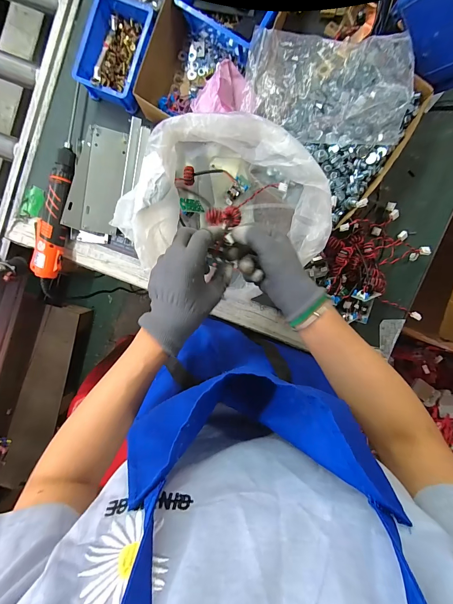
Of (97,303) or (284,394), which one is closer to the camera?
(284,394)

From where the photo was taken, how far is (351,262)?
484mm

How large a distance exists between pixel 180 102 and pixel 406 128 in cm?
37.9

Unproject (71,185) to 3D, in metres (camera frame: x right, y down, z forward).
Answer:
(-0.274, -0.206, 0.507)

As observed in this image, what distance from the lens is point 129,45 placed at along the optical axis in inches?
19.50

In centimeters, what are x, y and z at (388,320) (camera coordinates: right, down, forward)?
(30.4, 3.4, 53.9)

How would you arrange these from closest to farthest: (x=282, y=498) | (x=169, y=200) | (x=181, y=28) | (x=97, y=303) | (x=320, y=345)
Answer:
(x=282, y=498), (x=320, y=345), (x=169, y=200), (x=181, y=28), (x=97, y=303)

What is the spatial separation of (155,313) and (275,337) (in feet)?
0.95

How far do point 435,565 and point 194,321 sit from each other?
0.26 m

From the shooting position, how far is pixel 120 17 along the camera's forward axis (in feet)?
1.59

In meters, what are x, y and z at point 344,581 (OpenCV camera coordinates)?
(0.061, 0.143, 0.146)

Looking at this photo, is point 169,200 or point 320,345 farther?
point 169,200

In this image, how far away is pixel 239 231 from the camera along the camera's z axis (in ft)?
1.17

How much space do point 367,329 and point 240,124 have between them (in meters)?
0.41

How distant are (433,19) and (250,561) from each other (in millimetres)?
647

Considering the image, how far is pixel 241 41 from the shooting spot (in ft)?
1.49

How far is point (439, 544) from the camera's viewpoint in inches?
6.10

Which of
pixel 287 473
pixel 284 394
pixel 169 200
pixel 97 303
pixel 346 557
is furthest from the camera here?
pixel 97 303

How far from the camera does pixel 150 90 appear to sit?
48.0cm

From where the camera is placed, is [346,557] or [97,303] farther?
[97,303]

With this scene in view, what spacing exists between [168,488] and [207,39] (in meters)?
0.66

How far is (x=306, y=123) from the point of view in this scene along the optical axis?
452 millimetres

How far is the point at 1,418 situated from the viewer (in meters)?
1.26
